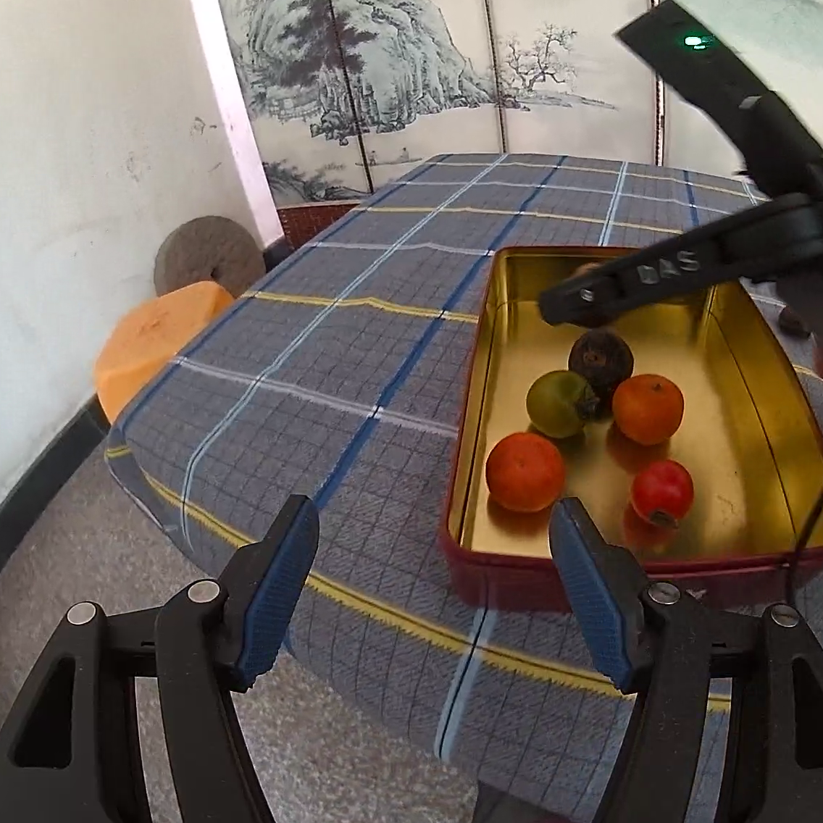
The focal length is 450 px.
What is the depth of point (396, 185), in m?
0.62
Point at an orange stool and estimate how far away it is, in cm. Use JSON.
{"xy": [162, 338], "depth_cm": 73.0}
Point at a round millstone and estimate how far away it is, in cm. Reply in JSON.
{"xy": [209, 255], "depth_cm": 144.2}
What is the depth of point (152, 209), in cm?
125.2
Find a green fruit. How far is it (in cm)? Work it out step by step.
Pixel: (557, 403)
Endpoints: (531, 384), (586, 424)
Apparent span = sqrt((586 - 531)^2 + (424 - 384)^2) = 68 px
Actual span: about 3.5 cm
Depth = focal length * actual span / apparent span = 450 * 3.5 / 68 = 23.2 cm
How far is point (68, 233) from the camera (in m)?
0.99
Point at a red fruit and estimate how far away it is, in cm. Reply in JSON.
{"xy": [662, 492], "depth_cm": 17.6}
